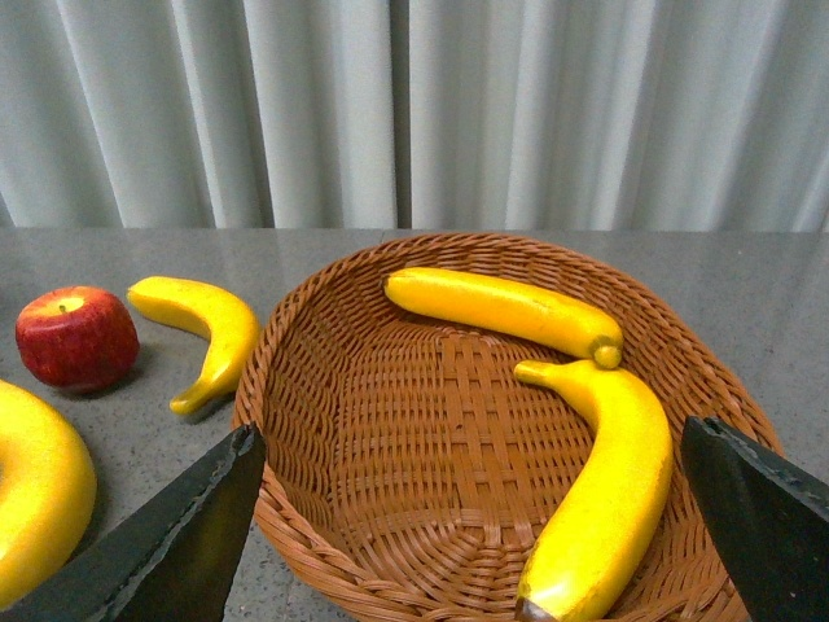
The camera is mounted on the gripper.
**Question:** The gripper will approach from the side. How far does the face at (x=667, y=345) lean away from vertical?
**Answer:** 21°.

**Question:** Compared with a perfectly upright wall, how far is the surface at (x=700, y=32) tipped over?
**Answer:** 4°.

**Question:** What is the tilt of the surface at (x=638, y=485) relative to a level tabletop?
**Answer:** 15°.

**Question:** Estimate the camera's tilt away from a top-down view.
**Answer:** 61°.

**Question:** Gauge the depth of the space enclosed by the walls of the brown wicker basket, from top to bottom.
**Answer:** 2.3 inches.

